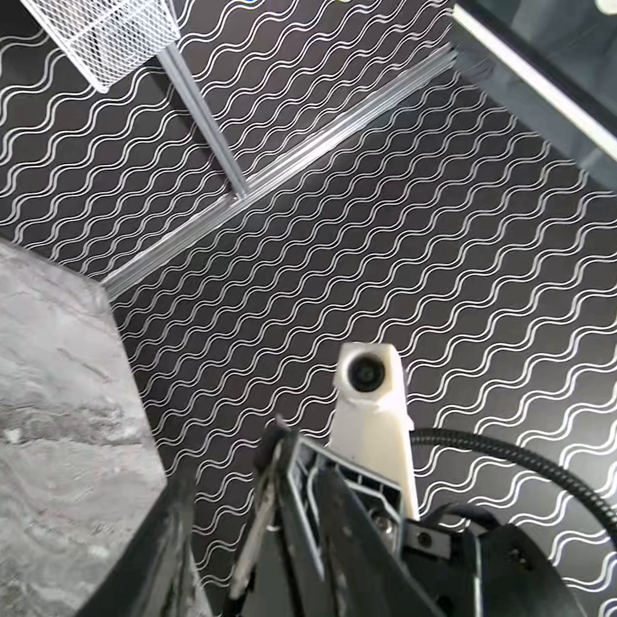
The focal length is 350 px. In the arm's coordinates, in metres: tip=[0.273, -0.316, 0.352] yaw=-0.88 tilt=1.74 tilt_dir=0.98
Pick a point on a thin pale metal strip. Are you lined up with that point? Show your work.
Thin pale metal strip: at (254, 536)
Spot straight below the gripper: left of the image
Offset right in the image ≈ 0.021 m
Offset up in the image ≈ 0.013 m
Image right, in the arm's axes = (cos(yaw), sin(yaw)) = (cos(-0.88), sin(-0.88)) = (0.637, -0.771)
Image up, in the arm's axes = (-sin(yaw), cos(yaw)) = (0.771, 0.637)
Move = offset right * image right + offset up * image up = 0.021 * (0.637, -0.771) + 0.013 * (0.771, 0.637) = (0.023, -0.008) m
Target = tip + move = (0.273, -0.316) + (0.023, -0.008) = (0.296, -0.324) m
Length of the move = sqrt(0.023^2 + (-0.008)^2) = 0.024 m
Lined up (within 0.02 m)? 0.024 >= 0.02, so no
